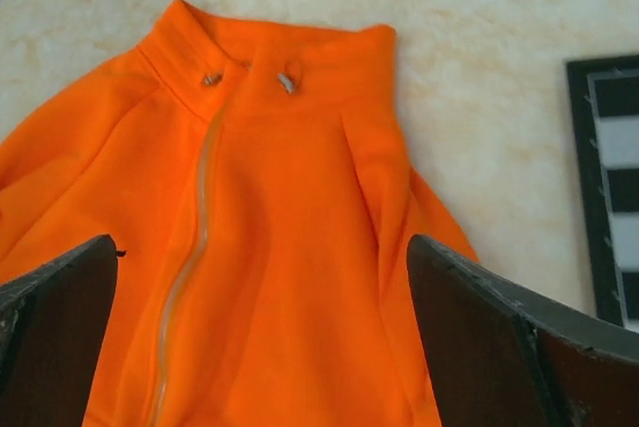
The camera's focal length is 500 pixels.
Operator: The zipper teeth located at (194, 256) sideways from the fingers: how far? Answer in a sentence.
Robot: The left-right offset of the zipper teeth located at (194, 256) with respect to the end effector is 0.065 m to the left.
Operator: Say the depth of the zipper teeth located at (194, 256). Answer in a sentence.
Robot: In this image, the depth of the zipper teeth located at (194, 256) is roughly 0.427 m.
